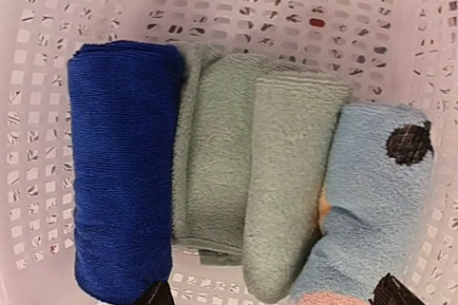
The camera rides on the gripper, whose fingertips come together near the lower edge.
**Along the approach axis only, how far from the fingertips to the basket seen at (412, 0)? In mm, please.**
169 millimetres more.

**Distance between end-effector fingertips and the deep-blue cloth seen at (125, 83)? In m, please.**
Looks like 0.120 metres.

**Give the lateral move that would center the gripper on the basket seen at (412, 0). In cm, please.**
From here, 10.6 centimetres right.

